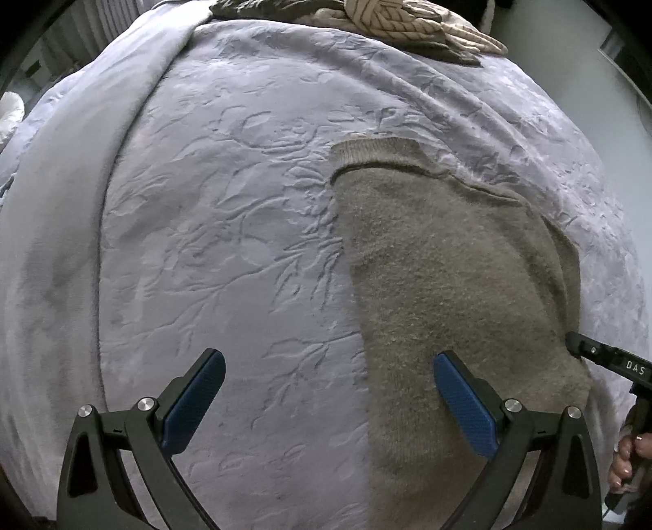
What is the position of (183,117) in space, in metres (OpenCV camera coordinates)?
(-0.161, -0.173, 0.205)

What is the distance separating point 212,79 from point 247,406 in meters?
0.365

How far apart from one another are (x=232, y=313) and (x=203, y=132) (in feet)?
0.595

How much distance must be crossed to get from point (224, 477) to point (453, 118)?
0.373 metres

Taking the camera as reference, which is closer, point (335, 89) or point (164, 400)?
point (164, 400)

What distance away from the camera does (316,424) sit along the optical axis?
0.137 metres

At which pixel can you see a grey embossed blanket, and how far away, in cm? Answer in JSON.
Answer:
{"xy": [224, 224], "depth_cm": 17.1}

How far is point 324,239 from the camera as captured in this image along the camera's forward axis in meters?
0.173

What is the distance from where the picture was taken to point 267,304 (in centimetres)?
15.8

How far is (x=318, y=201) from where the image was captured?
17.9cm

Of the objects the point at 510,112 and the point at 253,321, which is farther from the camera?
the point at 510,112

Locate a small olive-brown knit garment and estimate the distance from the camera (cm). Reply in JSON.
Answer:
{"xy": [448, 277], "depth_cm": 13.0}

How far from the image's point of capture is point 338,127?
7.75 inches

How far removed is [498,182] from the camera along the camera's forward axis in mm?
195

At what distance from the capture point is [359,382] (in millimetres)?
148

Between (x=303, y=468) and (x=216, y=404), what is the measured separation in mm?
71

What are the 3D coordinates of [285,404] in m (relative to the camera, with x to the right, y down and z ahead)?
(-0.027, 0.082, 0.140)

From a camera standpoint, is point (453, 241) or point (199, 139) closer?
point (453, 241)

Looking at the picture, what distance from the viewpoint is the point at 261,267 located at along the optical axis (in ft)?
0.540
